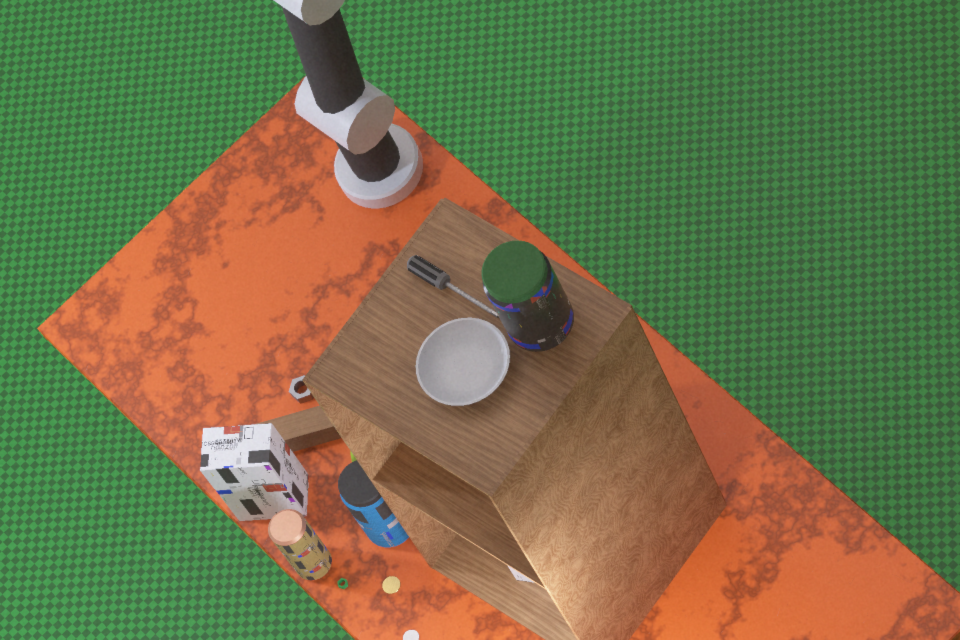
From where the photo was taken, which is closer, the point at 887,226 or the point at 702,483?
the point at 702,483

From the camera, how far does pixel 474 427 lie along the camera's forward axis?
14.702 ft

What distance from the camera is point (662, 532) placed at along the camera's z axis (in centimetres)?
489.7

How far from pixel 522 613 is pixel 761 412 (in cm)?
102.2

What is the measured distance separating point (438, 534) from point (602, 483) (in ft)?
1.47

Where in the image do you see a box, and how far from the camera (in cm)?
(253, 471), 504.2 cm

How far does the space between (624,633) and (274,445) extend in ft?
1.76

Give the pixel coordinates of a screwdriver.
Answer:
(439,279)

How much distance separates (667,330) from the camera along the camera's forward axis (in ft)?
19.83

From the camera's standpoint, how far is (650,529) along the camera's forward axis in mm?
4861

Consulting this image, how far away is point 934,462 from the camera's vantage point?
5.83 m

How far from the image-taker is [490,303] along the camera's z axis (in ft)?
14.93

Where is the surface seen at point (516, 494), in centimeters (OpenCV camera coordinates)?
(4.4, 20.9, 448.7)

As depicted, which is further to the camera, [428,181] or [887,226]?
[887,226]

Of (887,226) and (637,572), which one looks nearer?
(637,572)

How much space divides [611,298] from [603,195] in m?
1.68

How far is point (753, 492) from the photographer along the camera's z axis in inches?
197.92

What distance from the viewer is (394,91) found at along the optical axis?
250.80 inches

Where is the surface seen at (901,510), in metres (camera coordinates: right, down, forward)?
(0.652, 0.295, 5.808)
